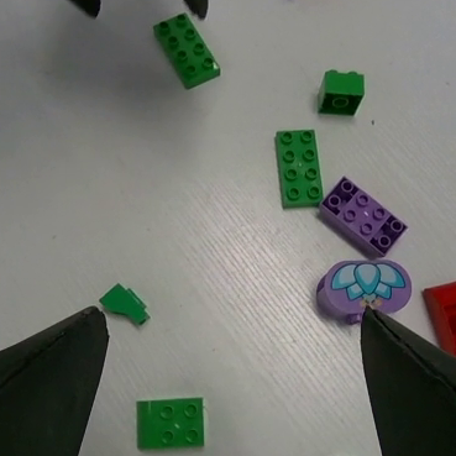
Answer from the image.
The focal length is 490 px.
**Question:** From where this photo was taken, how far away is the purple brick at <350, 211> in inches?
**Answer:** 14.5 in

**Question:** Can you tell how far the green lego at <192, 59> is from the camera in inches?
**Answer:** 15.9 in

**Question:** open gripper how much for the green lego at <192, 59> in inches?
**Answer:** 1.3 in

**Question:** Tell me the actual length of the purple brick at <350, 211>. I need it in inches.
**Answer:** 2.4 in

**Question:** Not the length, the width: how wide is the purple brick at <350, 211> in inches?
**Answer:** 1.4 in

